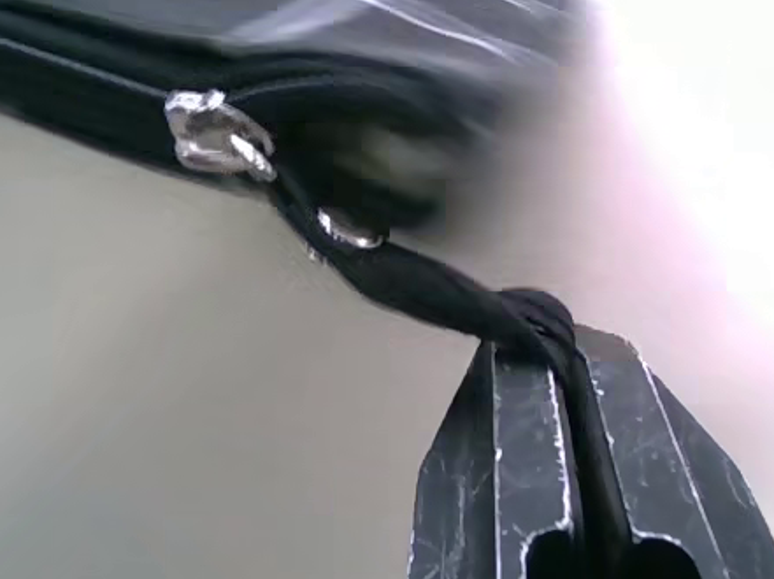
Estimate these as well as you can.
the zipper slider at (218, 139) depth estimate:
9 centimetres
